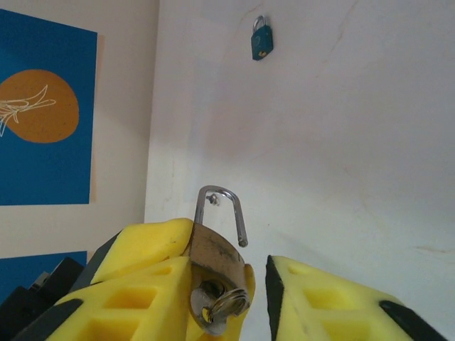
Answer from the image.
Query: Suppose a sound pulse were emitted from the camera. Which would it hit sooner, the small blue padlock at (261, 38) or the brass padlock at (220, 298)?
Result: the brass padlock
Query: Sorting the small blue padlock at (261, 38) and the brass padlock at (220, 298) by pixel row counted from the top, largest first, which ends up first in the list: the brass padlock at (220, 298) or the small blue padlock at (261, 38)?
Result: the brass padlock
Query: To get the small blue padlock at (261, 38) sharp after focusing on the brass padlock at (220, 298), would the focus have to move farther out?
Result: yes
